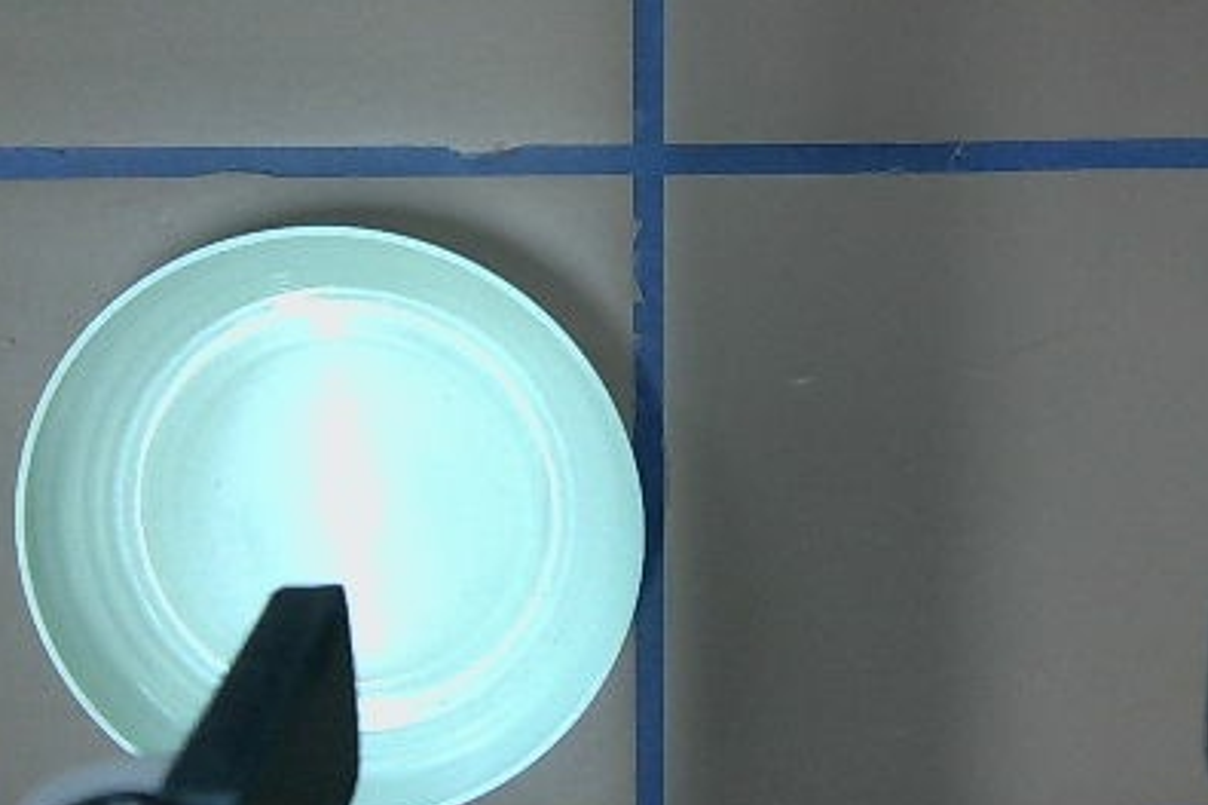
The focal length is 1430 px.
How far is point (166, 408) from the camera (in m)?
0.460
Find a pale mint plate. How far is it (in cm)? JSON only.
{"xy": [331, 515], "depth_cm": 47.0}
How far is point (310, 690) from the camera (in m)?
0.129
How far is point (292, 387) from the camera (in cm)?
46.3
